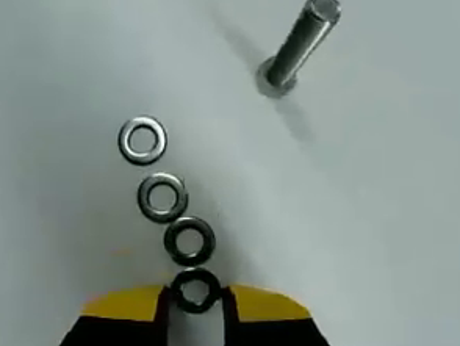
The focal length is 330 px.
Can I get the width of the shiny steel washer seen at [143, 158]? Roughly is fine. 2 cm
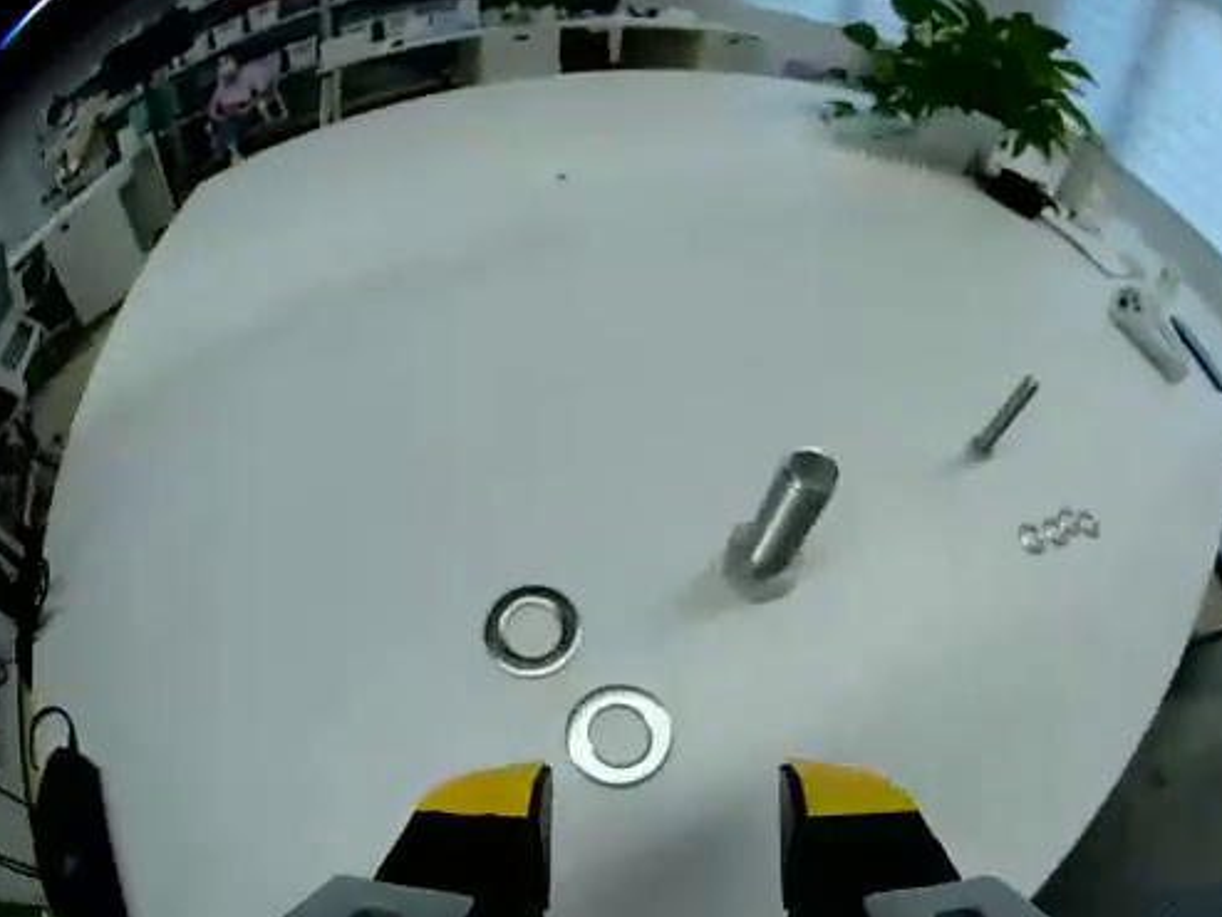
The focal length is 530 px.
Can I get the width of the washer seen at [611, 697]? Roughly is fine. 4 cm
